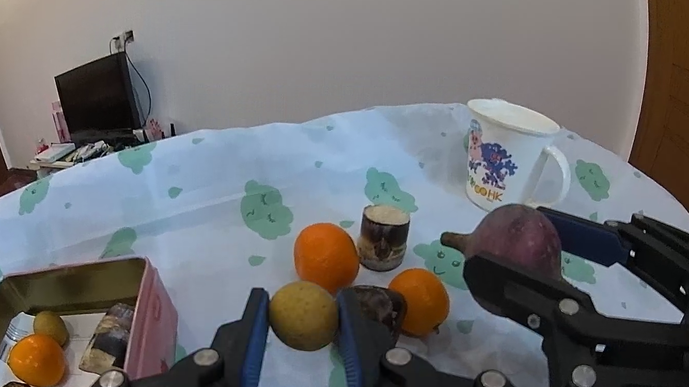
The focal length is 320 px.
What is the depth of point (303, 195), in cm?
30.1
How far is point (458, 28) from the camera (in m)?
0.90
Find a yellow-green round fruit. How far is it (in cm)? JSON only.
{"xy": [301, 308], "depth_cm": 10.6}
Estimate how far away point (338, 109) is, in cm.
123.5
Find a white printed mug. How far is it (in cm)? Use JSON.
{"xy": [508, 149], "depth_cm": 22.9}
